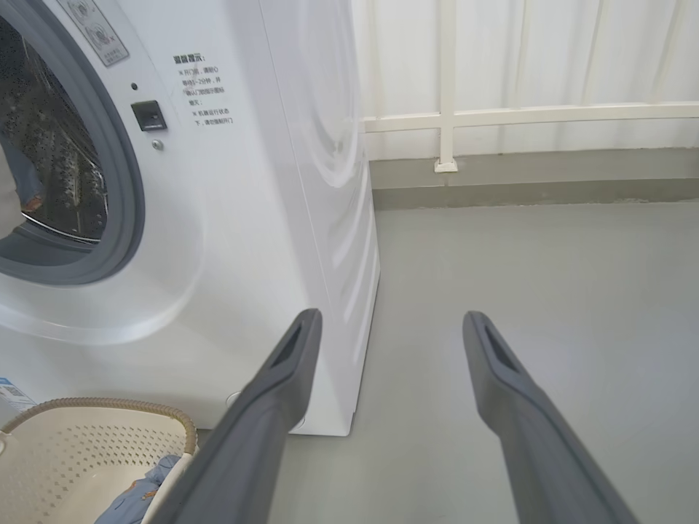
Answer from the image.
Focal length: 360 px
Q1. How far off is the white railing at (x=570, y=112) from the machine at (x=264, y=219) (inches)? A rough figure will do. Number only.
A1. 40

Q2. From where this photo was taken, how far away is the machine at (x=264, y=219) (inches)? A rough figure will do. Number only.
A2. 12

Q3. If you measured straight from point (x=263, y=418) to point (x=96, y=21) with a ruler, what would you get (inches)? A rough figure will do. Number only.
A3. 12

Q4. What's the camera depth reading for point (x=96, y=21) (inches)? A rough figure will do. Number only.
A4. 10

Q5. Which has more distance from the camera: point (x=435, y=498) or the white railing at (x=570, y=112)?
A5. white railing at (x=570, y=112)

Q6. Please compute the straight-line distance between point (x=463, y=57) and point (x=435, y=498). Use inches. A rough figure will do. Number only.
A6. 40

